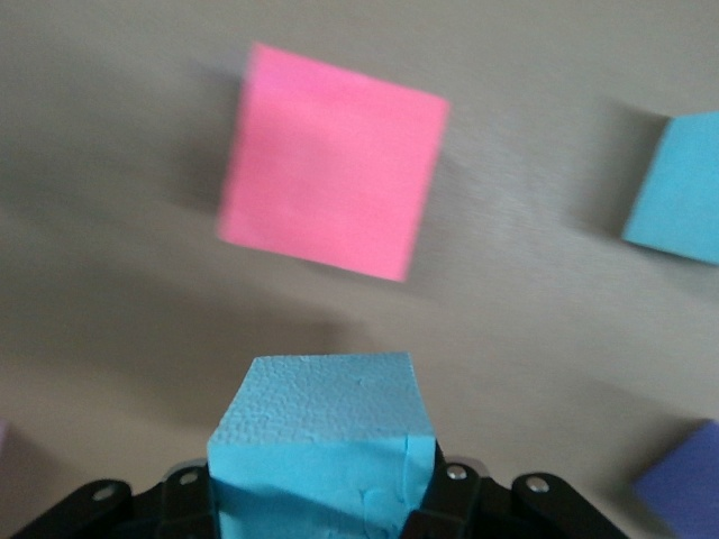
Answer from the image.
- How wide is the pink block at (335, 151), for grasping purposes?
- 2.4 inches.
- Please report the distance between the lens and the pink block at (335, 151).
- 5.2 inches.
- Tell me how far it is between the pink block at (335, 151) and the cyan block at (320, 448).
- 3.3 inches.
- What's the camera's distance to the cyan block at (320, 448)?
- 4.4 inches.
